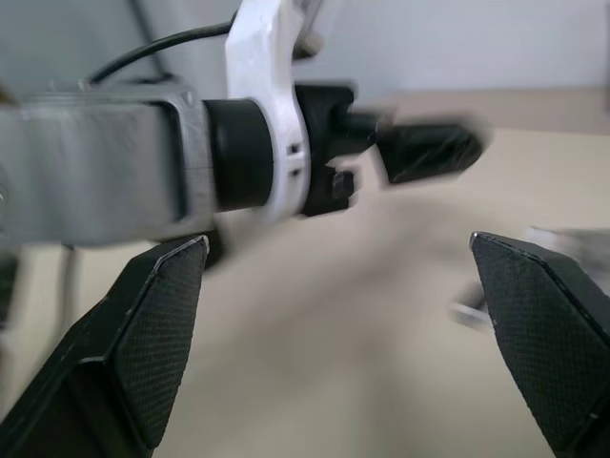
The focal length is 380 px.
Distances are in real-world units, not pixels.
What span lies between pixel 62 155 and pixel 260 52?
7.9cm

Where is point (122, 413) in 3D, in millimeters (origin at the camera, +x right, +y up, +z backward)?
(-28, -30, -60)

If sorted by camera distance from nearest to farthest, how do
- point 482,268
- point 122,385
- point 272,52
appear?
point 122,385 < point 482,268 < point 272,52

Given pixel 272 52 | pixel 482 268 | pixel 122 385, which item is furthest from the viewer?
pixel 272 52

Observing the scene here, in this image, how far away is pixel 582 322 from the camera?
0.06m

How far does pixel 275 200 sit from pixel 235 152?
26mm

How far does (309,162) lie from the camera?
0.16m

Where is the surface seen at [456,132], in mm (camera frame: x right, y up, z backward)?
(78, 48, -187)

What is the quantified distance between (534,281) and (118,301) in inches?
3.10

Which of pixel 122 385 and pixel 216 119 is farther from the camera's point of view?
pixel 216 119

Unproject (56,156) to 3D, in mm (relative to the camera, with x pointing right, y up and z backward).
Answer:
(-71, 21, -108)

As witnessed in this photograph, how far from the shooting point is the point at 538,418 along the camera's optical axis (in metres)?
0.07

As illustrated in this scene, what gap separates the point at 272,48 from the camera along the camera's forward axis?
0.14m

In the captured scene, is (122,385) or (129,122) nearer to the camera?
(122,385)

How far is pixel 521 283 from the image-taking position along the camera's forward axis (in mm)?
79

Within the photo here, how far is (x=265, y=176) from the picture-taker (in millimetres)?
151

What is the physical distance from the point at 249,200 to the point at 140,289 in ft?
0.31

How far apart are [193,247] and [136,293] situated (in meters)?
0.03

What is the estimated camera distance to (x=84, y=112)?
107 millimetres

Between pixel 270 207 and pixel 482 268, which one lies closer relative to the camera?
pixel 482 268

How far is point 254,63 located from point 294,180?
0.160ft

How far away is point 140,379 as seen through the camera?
6.3cm

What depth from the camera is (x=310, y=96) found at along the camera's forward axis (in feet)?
0.52
